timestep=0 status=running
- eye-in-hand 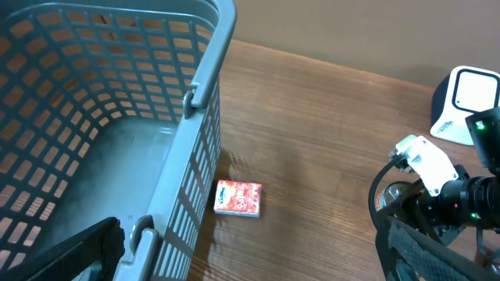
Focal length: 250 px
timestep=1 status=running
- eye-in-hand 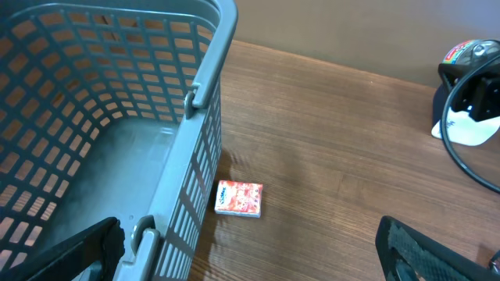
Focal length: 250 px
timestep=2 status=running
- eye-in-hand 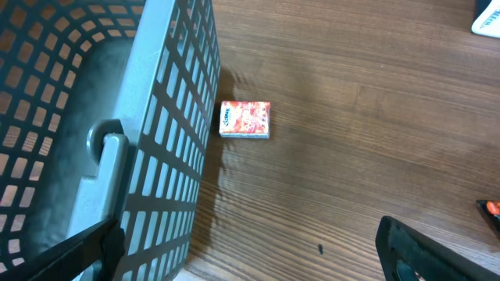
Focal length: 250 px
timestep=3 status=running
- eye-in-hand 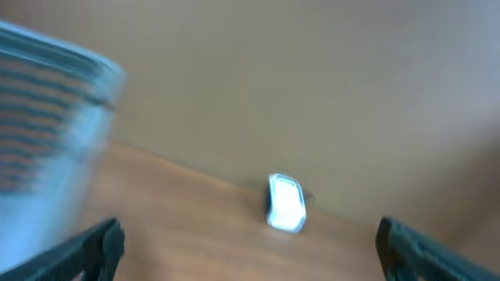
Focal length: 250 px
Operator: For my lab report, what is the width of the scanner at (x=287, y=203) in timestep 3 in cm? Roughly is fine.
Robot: 10cm.
